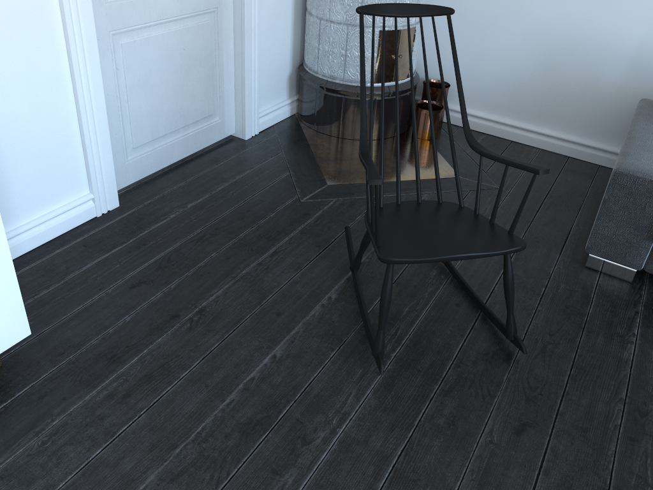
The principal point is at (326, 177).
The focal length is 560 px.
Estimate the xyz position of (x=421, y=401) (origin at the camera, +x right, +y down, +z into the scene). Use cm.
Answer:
(30, 70, 175)

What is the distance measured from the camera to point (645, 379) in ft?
6.20

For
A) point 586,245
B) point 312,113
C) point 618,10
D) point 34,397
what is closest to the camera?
point 34,397

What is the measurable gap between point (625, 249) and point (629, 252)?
0.07 ft

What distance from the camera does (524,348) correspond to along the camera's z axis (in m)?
1.91

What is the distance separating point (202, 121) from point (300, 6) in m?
0.96

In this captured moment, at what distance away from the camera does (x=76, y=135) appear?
232 centimetres

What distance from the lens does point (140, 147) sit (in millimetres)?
2731

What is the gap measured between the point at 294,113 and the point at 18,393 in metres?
2.39

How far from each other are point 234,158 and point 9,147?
1.21 meters

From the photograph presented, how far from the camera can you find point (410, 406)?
68.3 inches

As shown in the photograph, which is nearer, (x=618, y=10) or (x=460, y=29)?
(x=618, y=10)

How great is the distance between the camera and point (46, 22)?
6.75 feet

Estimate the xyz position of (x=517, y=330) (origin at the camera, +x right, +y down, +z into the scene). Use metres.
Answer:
(0.70, 0.56, 2.06)

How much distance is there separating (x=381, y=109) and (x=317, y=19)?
1306 mm

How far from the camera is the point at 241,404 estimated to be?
170cm

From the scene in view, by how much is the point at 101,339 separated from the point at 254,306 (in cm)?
53

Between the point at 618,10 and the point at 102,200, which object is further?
the point at 618,10

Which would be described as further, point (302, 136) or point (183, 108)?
point (302, 136)

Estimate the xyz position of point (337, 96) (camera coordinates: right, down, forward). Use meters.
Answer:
(0.06, -0.48, 3.30)

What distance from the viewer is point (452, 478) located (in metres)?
1.53

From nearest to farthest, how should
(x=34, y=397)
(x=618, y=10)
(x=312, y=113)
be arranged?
1. (x=34, y=397)
2. (x=618, y=10)
3. (x=312, y=113)

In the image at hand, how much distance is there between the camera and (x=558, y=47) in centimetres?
321
